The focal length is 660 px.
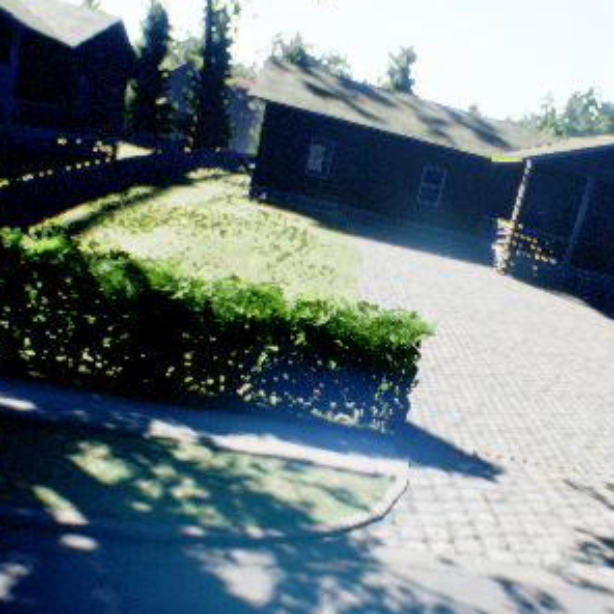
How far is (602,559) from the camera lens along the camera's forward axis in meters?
7.56

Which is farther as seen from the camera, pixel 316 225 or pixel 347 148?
pixel 347 148

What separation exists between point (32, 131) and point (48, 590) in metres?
24.8

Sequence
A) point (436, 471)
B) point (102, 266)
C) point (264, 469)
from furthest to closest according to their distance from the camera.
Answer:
1. point (102, 266)
2. point (436, 471)
3. point (264, 469)

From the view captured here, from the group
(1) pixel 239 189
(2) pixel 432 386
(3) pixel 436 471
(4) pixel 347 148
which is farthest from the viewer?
(1) pixel 239 189

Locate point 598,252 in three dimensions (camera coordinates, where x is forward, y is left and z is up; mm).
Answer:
(29734, -13742, 2635)

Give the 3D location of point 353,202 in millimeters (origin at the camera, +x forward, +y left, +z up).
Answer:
(29321, -2184, 4573)

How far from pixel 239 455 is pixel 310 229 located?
16751 millimetres

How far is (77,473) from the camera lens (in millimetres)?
7416

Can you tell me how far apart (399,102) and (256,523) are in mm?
27865

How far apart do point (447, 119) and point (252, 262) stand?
17090 millimetres

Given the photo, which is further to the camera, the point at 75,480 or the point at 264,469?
the point at 264,469

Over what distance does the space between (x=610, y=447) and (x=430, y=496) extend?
5.07 m

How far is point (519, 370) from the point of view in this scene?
14.6m

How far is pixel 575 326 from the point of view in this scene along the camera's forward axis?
19.7 meters

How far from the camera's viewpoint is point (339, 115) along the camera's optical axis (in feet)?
90.7

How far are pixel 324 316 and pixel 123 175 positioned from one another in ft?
54.9

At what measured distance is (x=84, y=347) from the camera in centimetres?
981

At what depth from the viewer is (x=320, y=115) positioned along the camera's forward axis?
1078 inches

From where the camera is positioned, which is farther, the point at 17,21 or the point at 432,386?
the point at 17,21

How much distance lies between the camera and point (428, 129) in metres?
29.0

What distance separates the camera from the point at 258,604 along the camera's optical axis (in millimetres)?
5873

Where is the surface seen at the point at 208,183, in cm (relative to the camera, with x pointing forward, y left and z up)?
(3625, 489, 641)
